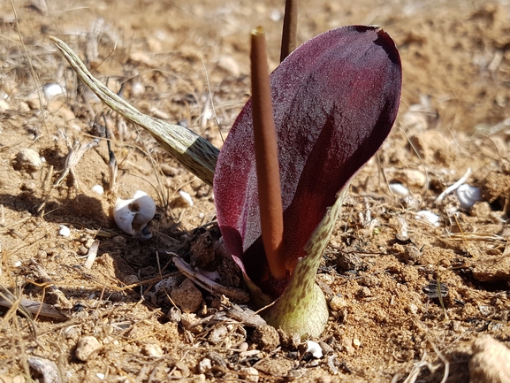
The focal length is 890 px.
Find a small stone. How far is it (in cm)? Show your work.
Position in the image: (187, 296)
Edges: (178, 287), (197, 310)
Apparent span = √((197 - 178)² + (310 - 287)²) = 30 px
Physical span ≈ 1.1 cm
Depth = focal length × physical span / apparent span = 890 × 1.1 / 30 = 32.6 cm
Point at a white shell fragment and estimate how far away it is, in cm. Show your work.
Position in the image: (133, 212)
Edges: (117, 225), (152, 199)
Apparent span = √((152 - 117)² + (225 - 199)²) = 44 px
Physical span ≈ 1.9 cm
Depth = focal length × physical span / apparent span = 890 × 1.9 / 44 = 38.4 cm
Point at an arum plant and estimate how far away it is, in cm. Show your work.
Position in the image: (287, 159)
Edges: (253, 302), (327, 32)
Apparent span = √((327 - 253)² + (302 - 32)²) = 280 px
Physical span ≈ 10.6 cm
Depth = focal length × physical span / apparent span = 890 × 10.6 / 280 = 33.7 cm
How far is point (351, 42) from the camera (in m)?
0.336
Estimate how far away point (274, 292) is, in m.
0.337
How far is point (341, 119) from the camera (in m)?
0.333
